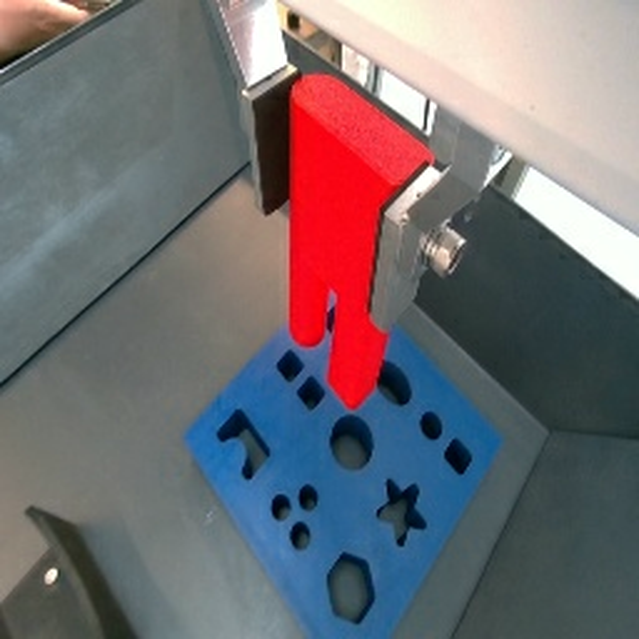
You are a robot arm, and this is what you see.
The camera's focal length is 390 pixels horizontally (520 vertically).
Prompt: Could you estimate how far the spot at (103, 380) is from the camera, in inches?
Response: Around 18.2 in.

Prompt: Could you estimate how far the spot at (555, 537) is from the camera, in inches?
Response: Around 14.2 in.

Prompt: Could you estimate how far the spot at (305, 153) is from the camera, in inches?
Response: Around 5.2 in.

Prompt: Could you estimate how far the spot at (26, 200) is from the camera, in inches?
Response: Around 18.0 in.

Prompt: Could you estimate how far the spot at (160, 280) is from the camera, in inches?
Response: Around 20.3 in.

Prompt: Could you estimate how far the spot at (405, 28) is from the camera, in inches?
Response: Around 2.9 in.

